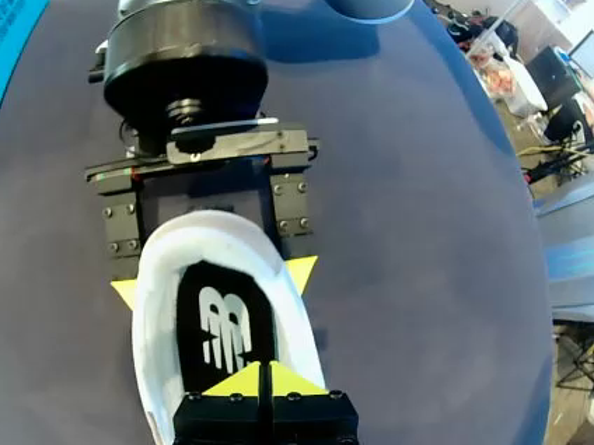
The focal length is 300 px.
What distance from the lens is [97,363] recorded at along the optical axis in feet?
0.538

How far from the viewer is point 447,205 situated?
26.6 cm

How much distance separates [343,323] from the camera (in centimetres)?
21.3

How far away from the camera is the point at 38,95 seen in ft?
0.678

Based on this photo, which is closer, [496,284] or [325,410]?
[325,410]

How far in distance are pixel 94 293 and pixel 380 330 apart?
0.223 m

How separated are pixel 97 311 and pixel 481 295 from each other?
34.1 cm

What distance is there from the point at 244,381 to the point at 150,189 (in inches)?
6.74

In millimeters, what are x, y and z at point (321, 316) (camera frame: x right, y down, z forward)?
(19, 69, 211)

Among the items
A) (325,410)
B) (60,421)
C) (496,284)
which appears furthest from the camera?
(496,284)

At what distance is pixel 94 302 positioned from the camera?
176mm

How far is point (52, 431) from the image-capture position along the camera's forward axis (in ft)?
0.435

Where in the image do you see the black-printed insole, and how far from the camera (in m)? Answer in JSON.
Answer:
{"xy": [224, 329], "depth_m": 0.158}

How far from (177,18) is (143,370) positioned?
144 millimetres

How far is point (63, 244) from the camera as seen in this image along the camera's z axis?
181 mm

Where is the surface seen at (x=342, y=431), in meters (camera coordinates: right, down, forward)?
(0.015, 0.059, 0.068)

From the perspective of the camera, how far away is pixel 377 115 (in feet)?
0.903

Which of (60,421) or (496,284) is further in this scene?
(496,284)
